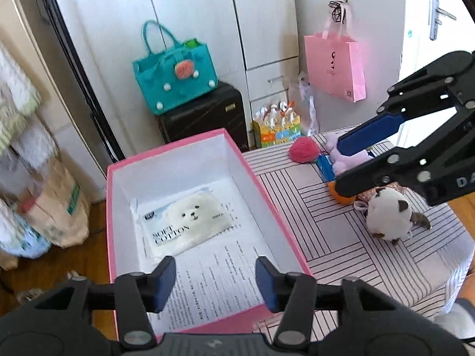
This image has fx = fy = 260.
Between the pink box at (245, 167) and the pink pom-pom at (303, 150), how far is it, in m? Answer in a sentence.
The distance separating the pink pom-pom at (303, 150) and the pink box at (245, 167) is roughly 0.172 m.
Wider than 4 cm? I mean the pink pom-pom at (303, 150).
Yep.
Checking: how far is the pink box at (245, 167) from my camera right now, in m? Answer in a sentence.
Looking through the camera, the pink box at (245, 167) is about 0.362 m away.
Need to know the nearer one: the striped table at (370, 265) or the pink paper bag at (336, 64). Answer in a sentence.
In this photo, of the striped table at (370, 265) and the pink paper bag at (336, 64), the one closer to the camera is the striped table.
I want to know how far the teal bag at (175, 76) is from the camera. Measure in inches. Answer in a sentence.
Measured from the camera, the teal bag at (175, 76) is 34.9 in away.
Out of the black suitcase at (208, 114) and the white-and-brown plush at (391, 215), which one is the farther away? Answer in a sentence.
Between the black suitcase at (208, 114) and the white-and-brown plush at (391, 215), the greater distance from the camera belongs to the black suitcase.
